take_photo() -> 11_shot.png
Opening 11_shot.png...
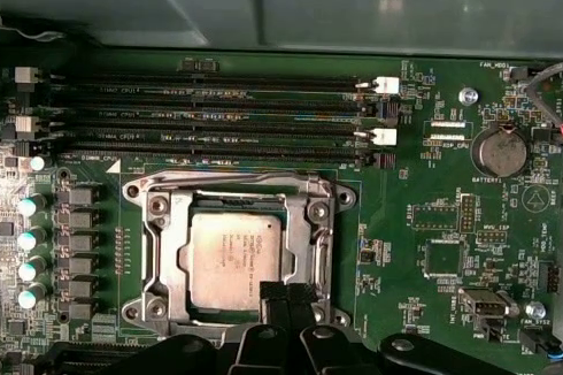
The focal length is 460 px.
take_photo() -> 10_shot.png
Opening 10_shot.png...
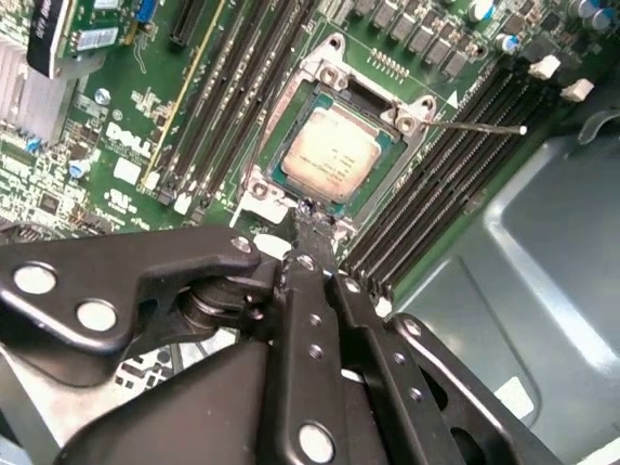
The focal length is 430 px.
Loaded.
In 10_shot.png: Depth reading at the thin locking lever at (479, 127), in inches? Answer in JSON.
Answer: {"answer_in": 6.8}
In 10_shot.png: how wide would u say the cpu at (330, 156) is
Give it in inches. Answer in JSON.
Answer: {"answer_in": 1.7}
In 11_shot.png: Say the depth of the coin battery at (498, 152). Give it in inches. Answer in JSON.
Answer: {"answer_in": 7.6}
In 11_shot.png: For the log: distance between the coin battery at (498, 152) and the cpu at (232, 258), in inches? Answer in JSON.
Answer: {"answer_in": 4.8}
